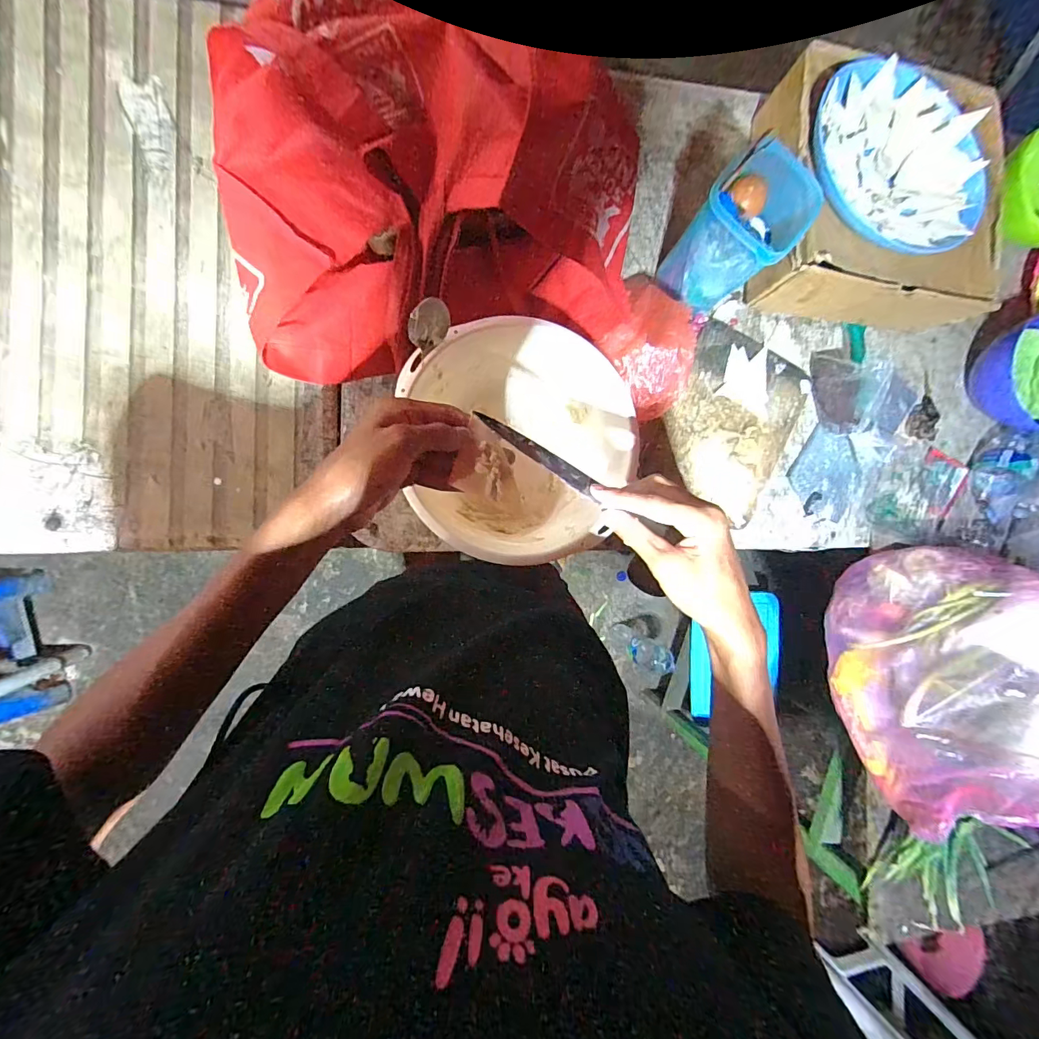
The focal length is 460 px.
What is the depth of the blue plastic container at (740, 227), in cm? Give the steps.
Opposite edges: (803, 164), (675, 298)
Real size ~ 20.5 cm
Size in pixels = sqrt((803 - 675)**2 + (298 - 164)**2) = 185 px
Depth = focal length * real size / size in pixels = 460 * 20.5 / 185 = 51.0 cm
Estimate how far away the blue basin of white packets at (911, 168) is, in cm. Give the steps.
Opposite edges: (896, 57), (896, 252)
Real size ~ 21.4 cm
Size in pixels = 252 - 57 = 195 px
Depth = focal length * real size / size in pixels = 460 * 21.4 / 195 = 50.5 cm
